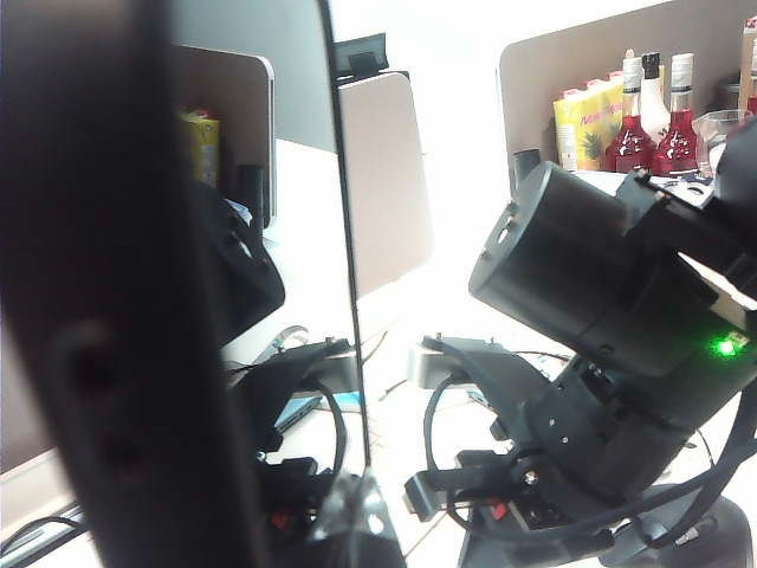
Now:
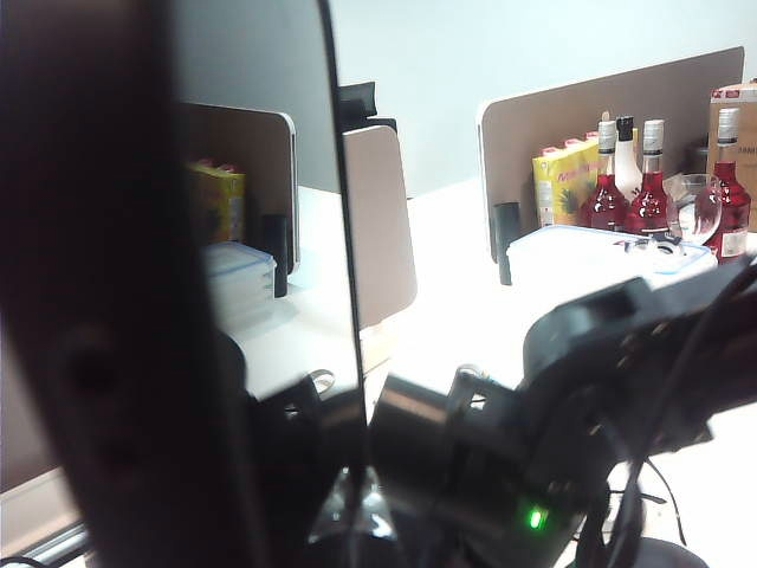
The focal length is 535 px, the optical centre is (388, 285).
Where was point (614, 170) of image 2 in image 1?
[640, 111]
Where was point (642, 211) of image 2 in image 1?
[670, 152]
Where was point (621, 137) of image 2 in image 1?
[647, 75]
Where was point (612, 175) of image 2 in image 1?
[637, 116]
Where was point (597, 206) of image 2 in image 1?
[623, 149]
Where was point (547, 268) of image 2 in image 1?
hidden
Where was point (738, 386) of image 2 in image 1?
out of view
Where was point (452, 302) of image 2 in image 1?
[472, 256]
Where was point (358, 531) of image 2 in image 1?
on the gripper
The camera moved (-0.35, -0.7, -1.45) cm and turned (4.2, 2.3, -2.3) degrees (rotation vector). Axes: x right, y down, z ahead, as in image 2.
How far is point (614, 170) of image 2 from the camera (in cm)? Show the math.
Same point in image 1: (640, 111)
Lens distortion: small
Corrected for the turn = (640, 111) rotated by (-4.2, -2.3, 2.3) degrees = (615, 165)
Parallax in y = 165 - 170 = -5 px, too small to triangulate
Depth: about 107.8 cm
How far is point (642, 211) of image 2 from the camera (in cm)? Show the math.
Same point in image 1: (670, 152)
Lens distortion: small
Corrected for the turn = (670, 152) rotated by (-4.2, -2.3, 2.3) degrees = (643, 206)
Parallax in y = 206 - 211 = -5 px, too small to triangulate
Depth: about 102.7 cm
